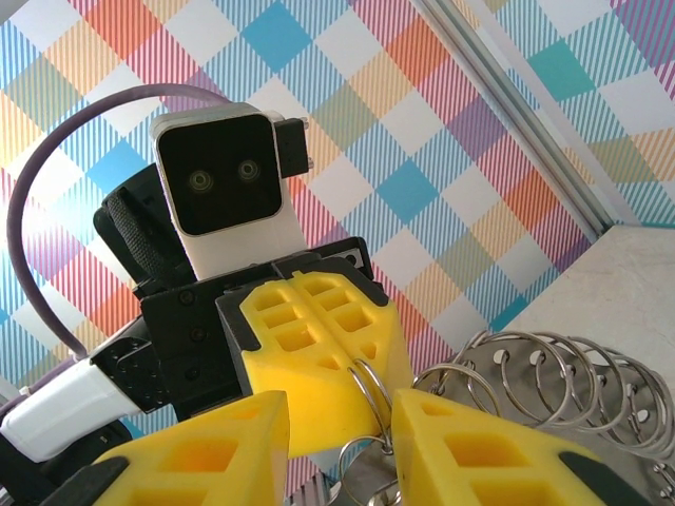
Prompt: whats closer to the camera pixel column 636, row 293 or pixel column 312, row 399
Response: Pixel column 312, row 399

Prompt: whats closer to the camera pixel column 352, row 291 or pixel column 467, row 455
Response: Pixel column 467, row 455

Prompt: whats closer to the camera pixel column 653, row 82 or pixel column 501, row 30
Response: Pixel column 653, row 82

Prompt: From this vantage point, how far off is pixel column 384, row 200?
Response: Roughly 75.6 cm

